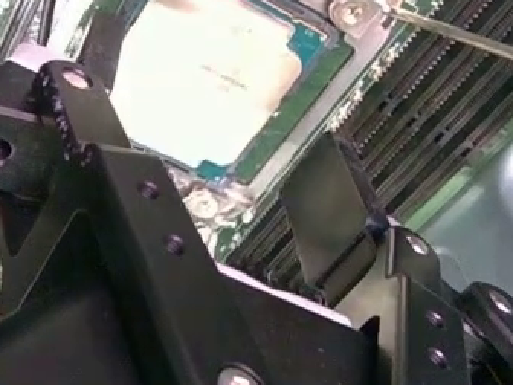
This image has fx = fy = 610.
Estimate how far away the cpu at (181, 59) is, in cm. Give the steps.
Physical span ≈ 4.5 cm
Edge pixels: (129, 30), (277, 112)
Span in the image = √((277 - 129)² + (112 - 30)²) = 169 px
Depth = focal length × physical span / span in the image = 610 × 4.5 / 169 = 16.2 cm
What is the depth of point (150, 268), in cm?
7.1
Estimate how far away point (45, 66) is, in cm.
11.0
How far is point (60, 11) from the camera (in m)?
0.153
